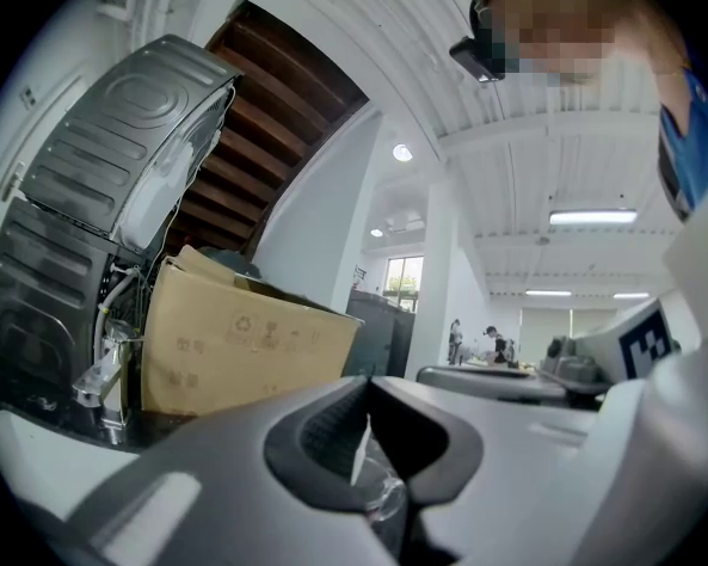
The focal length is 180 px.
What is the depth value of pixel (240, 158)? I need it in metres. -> 1.314 metres.
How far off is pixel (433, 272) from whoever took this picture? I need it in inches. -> Roughly 56.9 inches from the viewpoint.
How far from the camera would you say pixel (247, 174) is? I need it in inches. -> Looks like 59.3 inches.
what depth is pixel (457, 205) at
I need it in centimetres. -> Estimated at 167.8 centimetres.
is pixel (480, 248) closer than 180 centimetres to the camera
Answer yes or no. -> no
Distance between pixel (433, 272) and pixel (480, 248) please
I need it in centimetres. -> 211.5 centimetres
